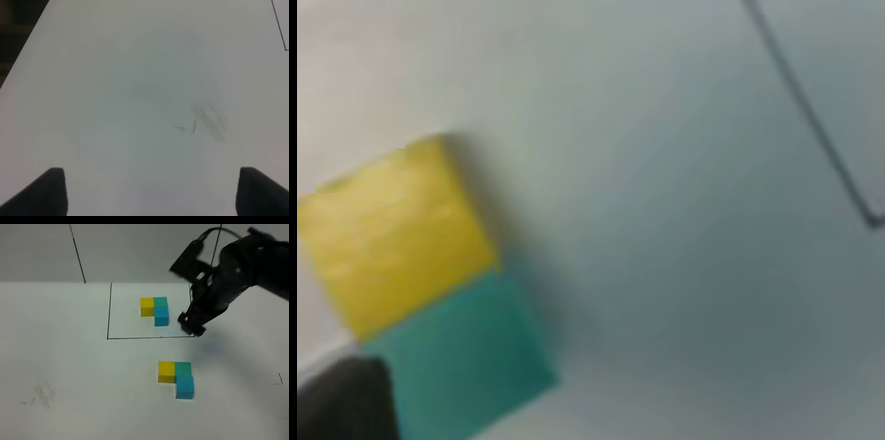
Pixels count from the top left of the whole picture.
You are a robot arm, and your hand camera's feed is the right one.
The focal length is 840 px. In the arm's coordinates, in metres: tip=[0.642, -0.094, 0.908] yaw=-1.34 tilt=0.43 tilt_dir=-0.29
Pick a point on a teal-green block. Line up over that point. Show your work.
Teal-green block: at (465, 373)
Going straight down, the gripper lands at: (579, 266)
Error right in the image ≈ -0.034 m
Error up in the image ≈ -0.023 m
Image right, in the arm's axes = (cos(yaw), sin(yaw)) = (cos(-1.34), sin(-1.34)) = (0.229, -0.973)
Image up, in the arm's axes = (-sin(yaw), cos(yaw)) = (0.973, 0.229)
Move = error right * image right + error up * image up = -0.034 * (0.229, -0.973) + (-0.023) * (0.973, 0.229) = (-0.030, 0.028) m
New position = tip + move = (0.642, -0.094) + (-0.030, 0.028) = (0.612, -0.066) m
Distance to move = sqrt((-0.030)^2 + 0.028^2) = 0.041 m
Lined up already (within 0.02 m)? 0.041 >= 0.02, so no
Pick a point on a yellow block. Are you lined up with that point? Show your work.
Yellow block: at (391, 231)
Going straight down, the gripper lands at: (579, 266)
Error right in the image ≈ -0.053 m
Error up in the image ≈ 0.015 m
Image right, in the arm's axes = (cos(yaw), sin(yaw)) = (cos(-1.34), sin(-1.34)) = (0.229, -0.973)
Image up, in the arm's axes = (-sin(yaw), cos(yaw)) = (0.973, 0.229)
Move = error right * image right + error up * image up = -0.053 * (0.229, -0.973) + 0.015 * (0.973, 0.229) = (0.002, 0.055) m
New position = tip + move = (0.642, -0.094) + (0.002, 0.055) = (0.644, -0.039) m
Distance to move = sqrt(0.002^2 + 0.055^2) = 0.055 m
Lined up (within 0.02 m)? 0.055 >= 0.02, so no
